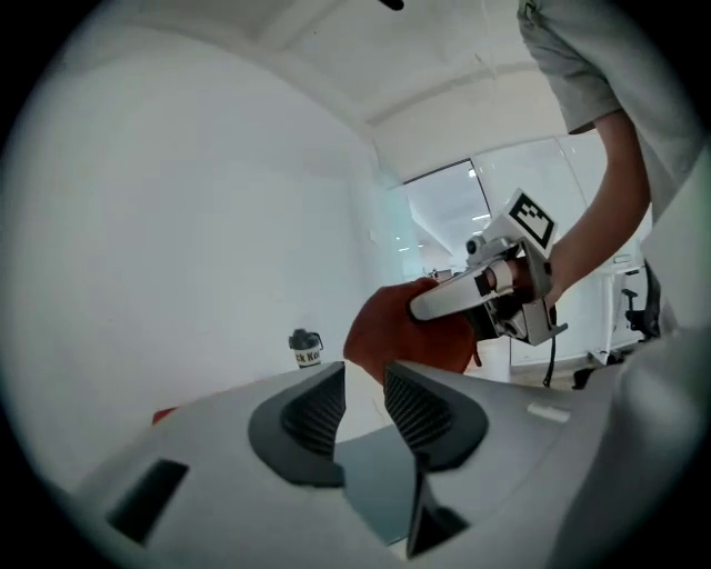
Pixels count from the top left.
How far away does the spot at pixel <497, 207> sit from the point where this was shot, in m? 1.492 metres
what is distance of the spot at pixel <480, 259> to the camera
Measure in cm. 17.7 centimetres
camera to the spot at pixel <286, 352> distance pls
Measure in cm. 60.5 centimetres
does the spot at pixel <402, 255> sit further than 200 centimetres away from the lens no
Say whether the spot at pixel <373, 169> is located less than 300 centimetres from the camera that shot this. yes
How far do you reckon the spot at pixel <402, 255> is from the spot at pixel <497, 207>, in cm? 129.7 centimetres
